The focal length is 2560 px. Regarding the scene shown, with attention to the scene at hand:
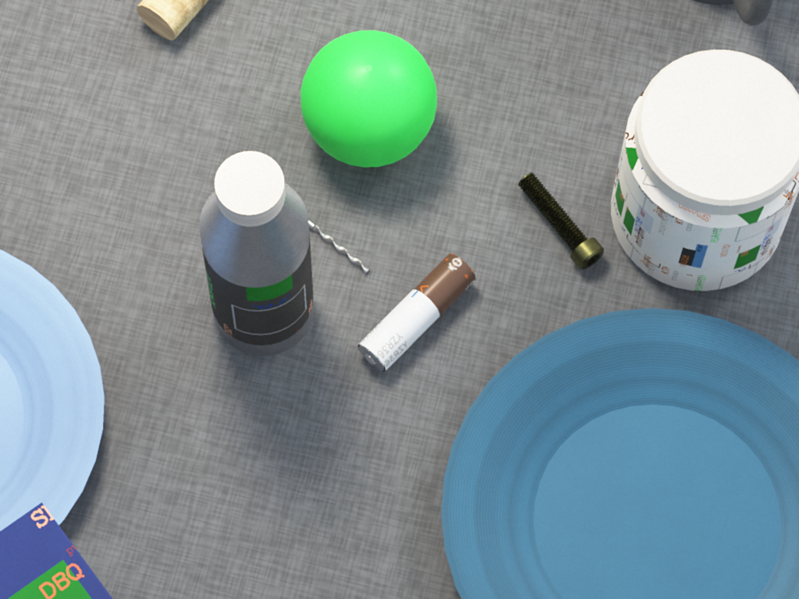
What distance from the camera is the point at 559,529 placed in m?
1.202

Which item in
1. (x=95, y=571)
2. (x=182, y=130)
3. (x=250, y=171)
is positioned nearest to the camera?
(x=250, y=171)

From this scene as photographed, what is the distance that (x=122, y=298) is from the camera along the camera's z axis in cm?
124.6

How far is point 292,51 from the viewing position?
1296 mm

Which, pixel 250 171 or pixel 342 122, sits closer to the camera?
pixel 250 171

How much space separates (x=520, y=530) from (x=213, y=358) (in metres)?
0.171

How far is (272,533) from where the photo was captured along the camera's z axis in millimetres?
1204

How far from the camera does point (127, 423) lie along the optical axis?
1.223 metres

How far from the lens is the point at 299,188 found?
1.269m

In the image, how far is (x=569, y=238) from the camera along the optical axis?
1248mm

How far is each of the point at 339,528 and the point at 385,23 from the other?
267 millimetres

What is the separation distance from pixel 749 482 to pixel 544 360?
0.113 metres

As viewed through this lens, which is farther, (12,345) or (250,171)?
(12,345)

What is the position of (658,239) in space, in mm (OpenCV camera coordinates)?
(122, -28, 1205)

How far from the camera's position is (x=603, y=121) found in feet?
4.211

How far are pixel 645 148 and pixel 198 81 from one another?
0.251m

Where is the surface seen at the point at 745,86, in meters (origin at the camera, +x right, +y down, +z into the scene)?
(0.159, -0.098, 1.175)
